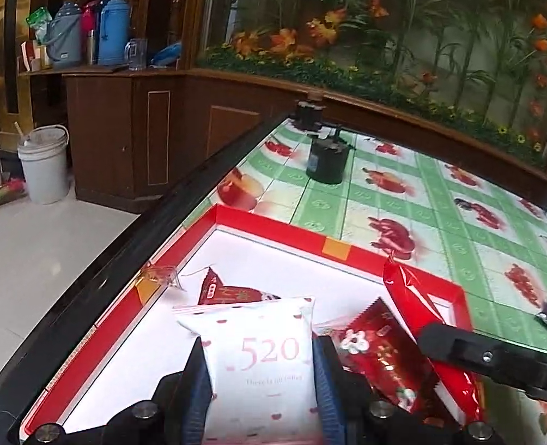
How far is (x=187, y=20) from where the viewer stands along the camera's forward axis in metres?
1.245

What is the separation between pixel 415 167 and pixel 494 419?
21.35 inches

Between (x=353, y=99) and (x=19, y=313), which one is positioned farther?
(x=353, y=99)

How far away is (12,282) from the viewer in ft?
3.523

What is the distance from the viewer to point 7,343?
84.5cm

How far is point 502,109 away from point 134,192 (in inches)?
70.44

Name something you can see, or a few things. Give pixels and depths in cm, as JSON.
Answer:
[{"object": "white flower", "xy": [356, 342], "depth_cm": 18.8}, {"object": "red tray", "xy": [333, 250], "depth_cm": 30.9}, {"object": "white snack packet", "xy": [260, 381], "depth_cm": 9.9}, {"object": "bench", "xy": [469, 228], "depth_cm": 46.7}, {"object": "long shiny red packet", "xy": [420, 305], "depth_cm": 16.4}]

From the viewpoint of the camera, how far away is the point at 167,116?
1438mm

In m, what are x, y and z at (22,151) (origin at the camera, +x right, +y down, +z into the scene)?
(-1.338, -0.424, 1.417)

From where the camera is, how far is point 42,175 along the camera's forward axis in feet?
4.885

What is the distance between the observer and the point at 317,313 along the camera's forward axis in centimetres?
26.1

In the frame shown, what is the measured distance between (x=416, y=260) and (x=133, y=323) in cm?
30.6

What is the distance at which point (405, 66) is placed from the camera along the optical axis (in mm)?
1256

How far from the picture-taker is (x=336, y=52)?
1.281 meters

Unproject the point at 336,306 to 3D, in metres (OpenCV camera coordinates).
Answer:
(0.054, 0.069, 0.273)

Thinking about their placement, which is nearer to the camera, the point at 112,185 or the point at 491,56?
the point at 491,56

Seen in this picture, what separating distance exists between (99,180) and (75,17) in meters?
0.866

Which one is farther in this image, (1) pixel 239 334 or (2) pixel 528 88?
(2) pixel 528 88
